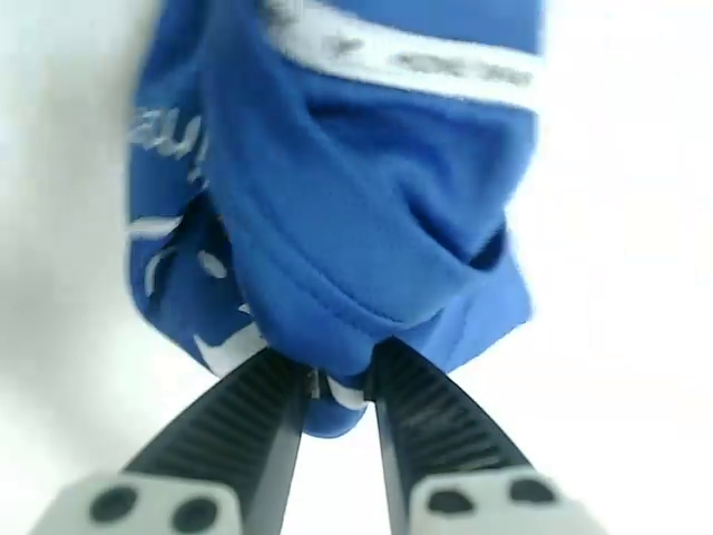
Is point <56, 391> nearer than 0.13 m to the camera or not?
No.

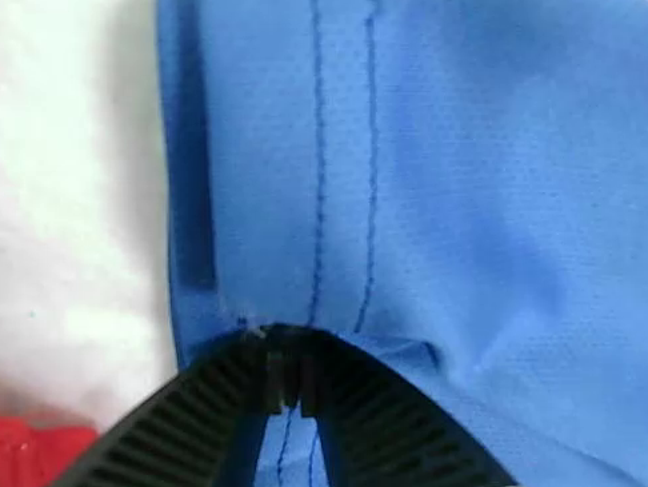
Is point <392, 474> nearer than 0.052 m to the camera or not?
No.

